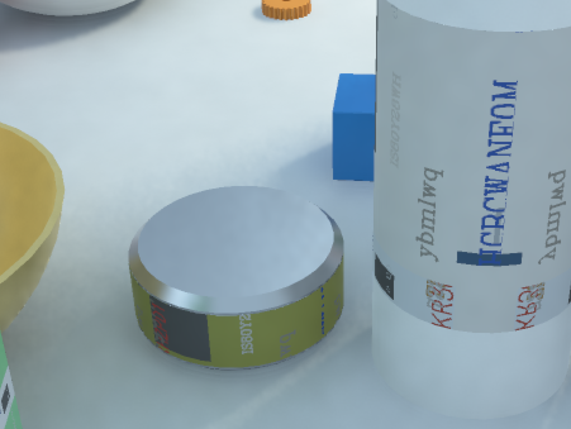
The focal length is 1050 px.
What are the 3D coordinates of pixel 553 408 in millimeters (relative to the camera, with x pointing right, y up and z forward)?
(97, -70, 379)

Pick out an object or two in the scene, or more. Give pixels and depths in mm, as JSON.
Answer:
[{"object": "can", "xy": [237, 277], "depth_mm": 393}]

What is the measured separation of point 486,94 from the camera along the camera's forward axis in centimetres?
30.5

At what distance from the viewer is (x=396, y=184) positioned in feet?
1.121

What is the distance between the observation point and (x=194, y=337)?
39.1 centimetres

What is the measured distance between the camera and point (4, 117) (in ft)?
1.906

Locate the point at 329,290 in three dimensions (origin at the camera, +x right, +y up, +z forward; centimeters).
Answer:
(1.7, -2.9, 40.1)

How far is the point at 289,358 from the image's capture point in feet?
1.313

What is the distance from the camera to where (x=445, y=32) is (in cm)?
29.9

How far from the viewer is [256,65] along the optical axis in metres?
0.627

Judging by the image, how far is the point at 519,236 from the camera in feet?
1.089
